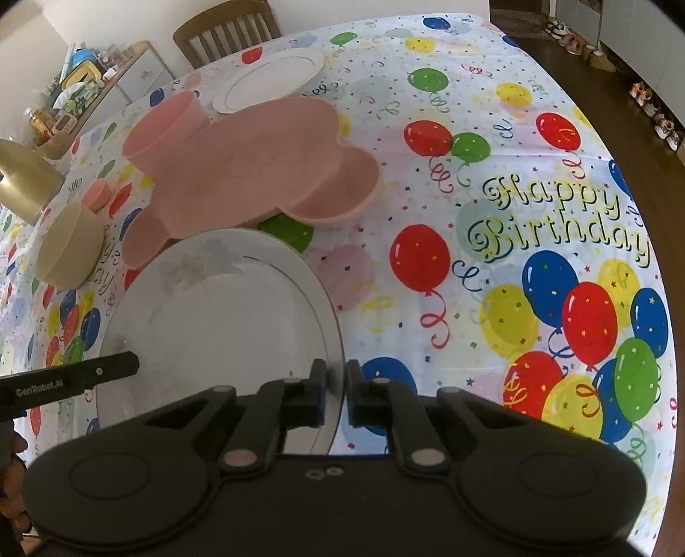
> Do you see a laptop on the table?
No, there isn't one.
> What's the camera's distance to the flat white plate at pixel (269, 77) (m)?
The flat white plate at pixel (269, 77) sits about 0.355 metres away.
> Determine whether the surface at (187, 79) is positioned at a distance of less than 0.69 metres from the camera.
yes
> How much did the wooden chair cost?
I can't tell from the photo.
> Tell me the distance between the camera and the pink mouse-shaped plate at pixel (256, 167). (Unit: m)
Depth: 0.279 metres.
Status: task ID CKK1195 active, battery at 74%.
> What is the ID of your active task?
CKK1195
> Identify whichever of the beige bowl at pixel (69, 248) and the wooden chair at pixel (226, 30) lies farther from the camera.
The wooden chair is deeper.
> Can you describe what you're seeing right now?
My black gripper is at a table with a balloon-patterned Happy Birthday tablecloth, holding white plates, pink dishes, a beige bowl and a gold container, with a wooden chair behind it.
